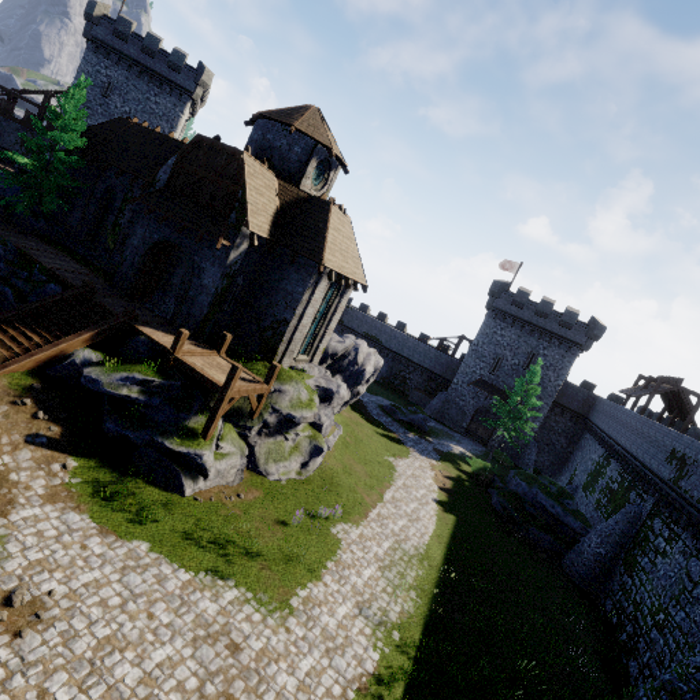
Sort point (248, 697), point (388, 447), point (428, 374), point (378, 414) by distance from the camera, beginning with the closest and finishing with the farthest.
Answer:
point (248, 697) → point (388, 447) → point (378, 414) → point (428, 374)

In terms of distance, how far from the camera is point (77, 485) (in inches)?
555

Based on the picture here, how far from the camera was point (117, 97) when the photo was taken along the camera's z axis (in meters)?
39.8

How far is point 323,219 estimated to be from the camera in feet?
73.7

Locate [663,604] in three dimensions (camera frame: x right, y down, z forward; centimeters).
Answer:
(1316, 1064, 2003)

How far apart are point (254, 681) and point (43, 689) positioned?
460 centimetres

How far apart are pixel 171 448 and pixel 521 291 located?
136 ft

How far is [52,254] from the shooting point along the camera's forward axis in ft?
75.4

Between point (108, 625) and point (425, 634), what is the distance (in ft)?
34.1

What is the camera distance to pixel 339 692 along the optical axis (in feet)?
39.9

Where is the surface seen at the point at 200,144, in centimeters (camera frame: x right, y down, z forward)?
(-740, -1018, 2062)

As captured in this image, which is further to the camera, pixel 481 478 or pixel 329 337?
pixel 481 478

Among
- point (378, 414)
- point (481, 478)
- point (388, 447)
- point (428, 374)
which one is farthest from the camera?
point (428, 374)

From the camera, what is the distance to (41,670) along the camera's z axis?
9106mm

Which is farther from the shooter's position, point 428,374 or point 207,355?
point 428,374

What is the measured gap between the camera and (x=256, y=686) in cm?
1112

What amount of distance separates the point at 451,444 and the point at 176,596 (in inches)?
1322

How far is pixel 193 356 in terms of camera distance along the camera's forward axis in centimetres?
1869

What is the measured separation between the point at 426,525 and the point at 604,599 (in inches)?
416

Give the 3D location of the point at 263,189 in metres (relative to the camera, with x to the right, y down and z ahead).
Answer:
(-4.35, -8.05, 21.18)

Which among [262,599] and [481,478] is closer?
[262,599]

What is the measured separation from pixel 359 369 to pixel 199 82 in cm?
3399

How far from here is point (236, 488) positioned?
1840 cm
